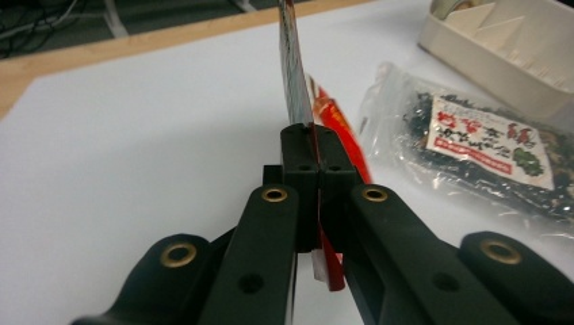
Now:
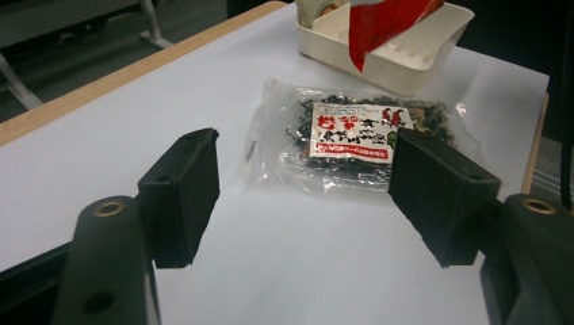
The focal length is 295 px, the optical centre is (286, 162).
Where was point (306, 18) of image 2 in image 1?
[440, 9]
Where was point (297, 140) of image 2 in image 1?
[414, 128]
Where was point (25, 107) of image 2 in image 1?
[113, 36]
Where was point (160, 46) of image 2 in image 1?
[245, 10]
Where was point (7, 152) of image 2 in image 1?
[134, 62]
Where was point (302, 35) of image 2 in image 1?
[430, 27]
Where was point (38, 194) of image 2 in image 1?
[158, 107]
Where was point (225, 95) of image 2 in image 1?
[339, 65]
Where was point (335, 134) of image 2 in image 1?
[455, 134]
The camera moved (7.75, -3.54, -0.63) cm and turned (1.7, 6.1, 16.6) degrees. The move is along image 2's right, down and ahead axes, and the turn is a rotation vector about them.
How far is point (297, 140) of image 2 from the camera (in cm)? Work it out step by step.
Same point in image 1: (414, 128)
Lens distortion: small
With the camera's turn undone = (414, 128) rotated by (-1.7, -6.1, -16.6) degrees = (365, 109)
Parallax in x = 365 - 297 = 68 px
Pixels from centre = 365 - 286 = 79 px
Depth = (focal length * move right - pixels from centre * move ahead) / parallax = (295 * 7.75 - 79 * (-0.63)) / 68 = (2286.25 - (-49.77)) / 68 = 2336.02 / 68 = 34.4 cm
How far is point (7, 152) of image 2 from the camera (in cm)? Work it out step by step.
Same point in image 1: (134, 62)
Lens distortion: small
With the camera's turn undone = (134, 62) rotated by (-1.7, -6.1, -16.6) degrees = (70, 120)
Parallax in x = 70 - 7 = 63 px
Pixels from centre = 70 - 286 = -216 px
Depth = (focal length * move right - pixels from centre * move ahead) / parallax = (295 * 7.75 - (-216) * (-0.63)) / 63 = (2286.25 - 136.08) / 63 = 2150.17 / 63 = 34.1 cm
